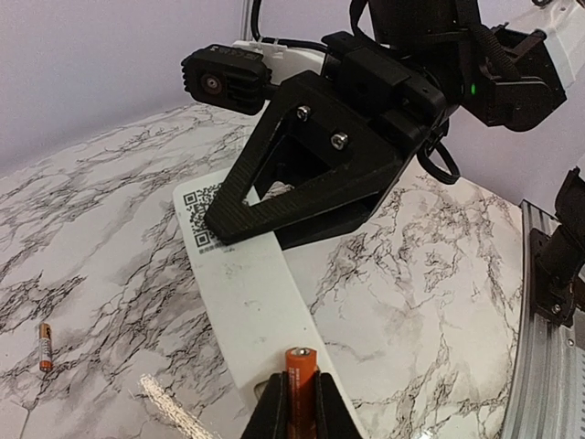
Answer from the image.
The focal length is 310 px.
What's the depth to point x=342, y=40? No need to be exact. Close to 12 cm.
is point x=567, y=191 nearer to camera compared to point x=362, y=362 no
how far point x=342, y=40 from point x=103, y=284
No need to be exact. They're about 27 cm apart.
